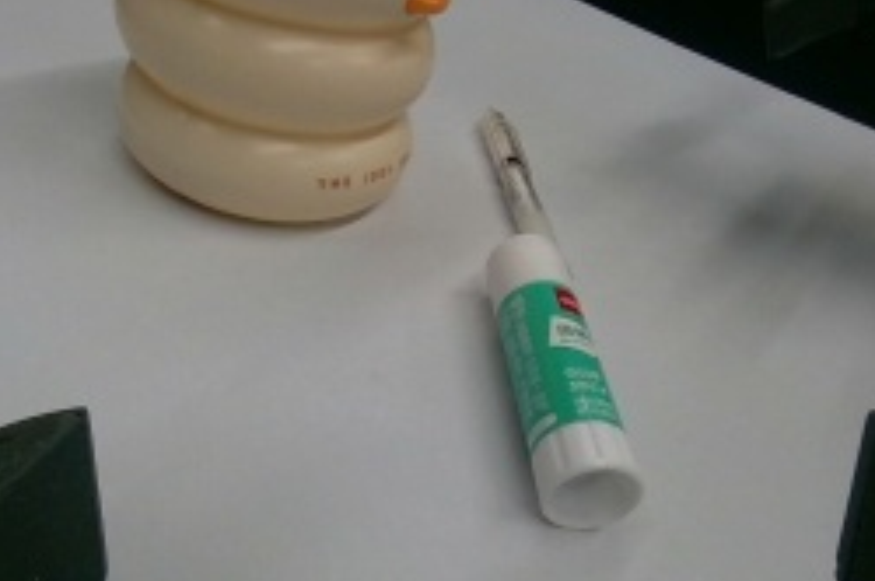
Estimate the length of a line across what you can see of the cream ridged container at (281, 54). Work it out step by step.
Physical span ≈ 9.3 cm
Edge pixels: (124, 94), (418, 94)
Span in pixels = 418 − 124 = 294 px
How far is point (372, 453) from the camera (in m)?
0.197
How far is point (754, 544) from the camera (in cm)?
20.8
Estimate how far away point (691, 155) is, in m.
0.393
